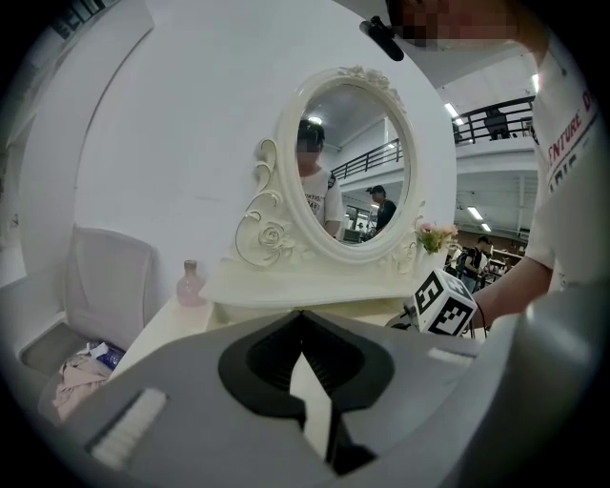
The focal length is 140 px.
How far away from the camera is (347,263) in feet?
1.369

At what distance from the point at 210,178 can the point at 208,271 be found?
247mm

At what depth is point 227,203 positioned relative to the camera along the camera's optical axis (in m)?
0.340

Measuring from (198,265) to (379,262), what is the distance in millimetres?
560

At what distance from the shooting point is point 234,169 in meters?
0.328

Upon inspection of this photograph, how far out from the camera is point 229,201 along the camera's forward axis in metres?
0.340

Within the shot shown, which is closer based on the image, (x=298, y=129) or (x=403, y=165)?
(x=298, y=129)

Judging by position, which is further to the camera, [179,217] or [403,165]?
[403,165]

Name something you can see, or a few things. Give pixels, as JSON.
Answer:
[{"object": "oval mirror", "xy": [347, 157]}]

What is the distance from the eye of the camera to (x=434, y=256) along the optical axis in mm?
536

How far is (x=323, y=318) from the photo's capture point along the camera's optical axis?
91mm

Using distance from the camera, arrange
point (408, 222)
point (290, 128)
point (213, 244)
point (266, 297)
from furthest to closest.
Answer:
1. point (408, 222)
2. point (213, 244)
3. point (290, 128)
4. point (266, 297)

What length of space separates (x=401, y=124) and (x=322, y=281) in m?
0.657

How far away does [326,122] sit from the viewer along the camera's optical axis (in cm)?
35.9

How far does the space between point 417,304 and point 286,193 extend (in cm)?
33.4

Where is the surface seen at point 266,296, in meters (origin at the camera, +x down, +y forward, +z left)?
(0.101, 0.253, 0.068)

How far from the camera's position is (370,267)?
17.69 inches

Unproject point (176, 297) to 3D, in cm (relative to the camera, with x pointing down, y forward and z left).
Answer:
(13.7, 27.4, 31.1)
